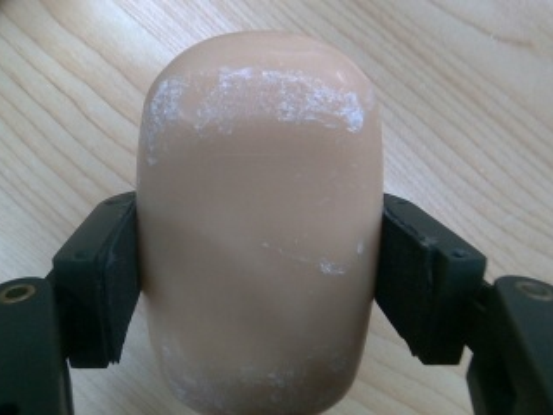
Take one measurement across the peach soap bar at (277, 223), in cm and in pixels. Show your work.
Physical size ≈ 5.3 cm
Edge pixels: (139, 223), (379, 223)
Size in pixels = 379 - 139 = 240 px
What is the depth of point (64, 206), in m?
0.147
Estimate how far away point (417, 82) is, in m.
0.144
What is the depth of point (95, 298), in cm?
6.7
